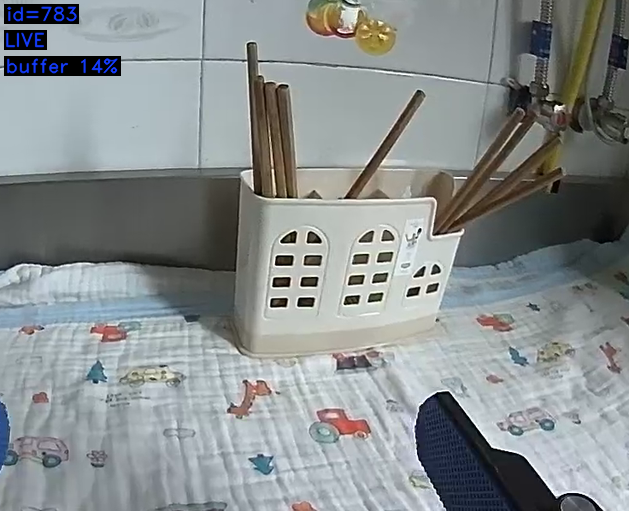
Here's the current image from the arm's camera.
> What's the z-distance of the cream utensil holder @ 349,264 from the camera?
It's about 41.3 centimetres away.
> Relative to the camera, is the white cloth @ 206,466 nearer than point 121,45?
yes
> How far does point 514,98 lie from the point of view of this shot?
It's 58.5 centimetres away.
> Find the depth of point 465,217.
I'd estimate 44.0 centimetres.
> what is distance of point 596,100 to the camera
Roughly 60.7 centimetres.
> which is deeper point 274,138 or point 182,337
Point 182,337, by depth.
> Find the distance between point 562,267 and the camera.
66.8 centimetres.
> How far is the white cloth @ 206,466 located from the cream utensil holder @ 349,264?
18.7 centimetres
